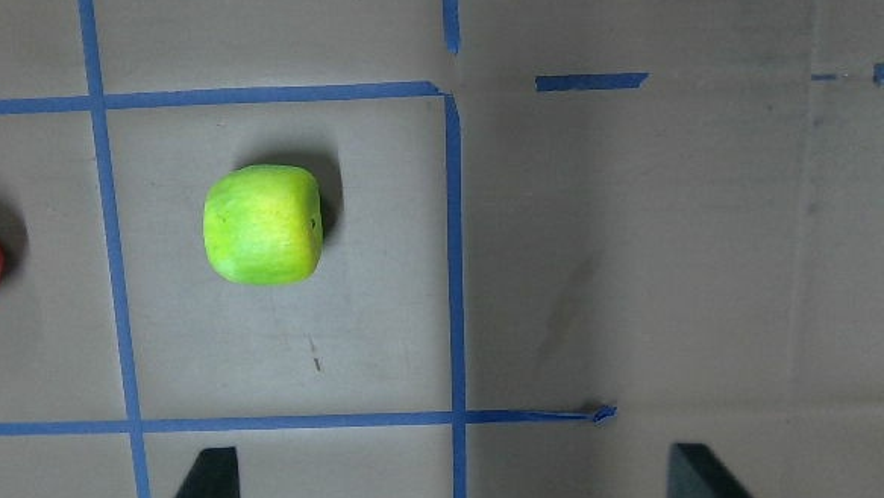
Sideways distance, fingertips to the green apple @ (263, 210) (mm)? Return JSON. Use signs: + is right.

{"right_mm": -96}

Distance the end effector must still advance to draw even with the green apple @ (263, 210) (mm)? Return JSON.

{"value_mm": 260}

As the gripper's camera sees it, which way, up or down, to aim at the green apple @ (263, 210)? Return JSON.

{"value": "up"}

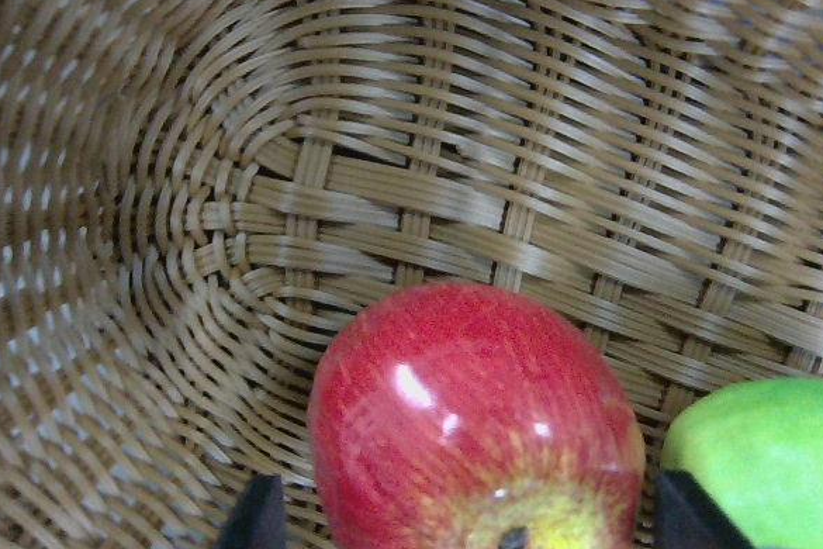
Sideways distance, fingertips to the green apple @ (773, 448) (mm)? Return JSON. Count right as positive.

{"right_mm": 72}

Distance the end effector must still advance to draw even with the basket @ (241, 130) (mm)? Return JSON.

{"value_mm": 32}

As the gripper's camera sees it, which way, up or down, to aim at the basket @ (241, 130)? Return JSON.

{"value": "up"}

